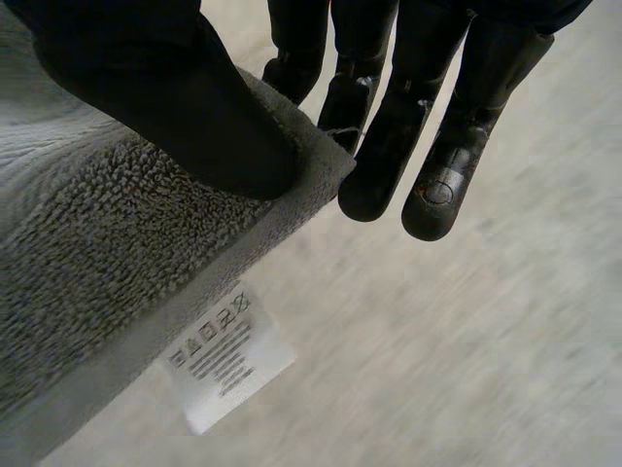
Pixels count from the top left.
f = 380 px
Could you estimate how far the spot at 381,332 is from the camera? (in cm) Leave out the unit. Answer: 56.9
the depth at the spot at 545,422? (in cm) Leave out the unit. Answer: 57.9
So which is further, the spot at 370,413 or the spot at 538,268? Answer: spot at 538,268
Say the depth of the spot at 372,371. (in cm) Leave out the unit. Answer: 55.5
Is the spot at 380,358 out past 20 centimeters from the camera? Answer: Yes
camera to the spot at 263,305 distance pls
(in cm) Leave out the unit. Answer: 55.1
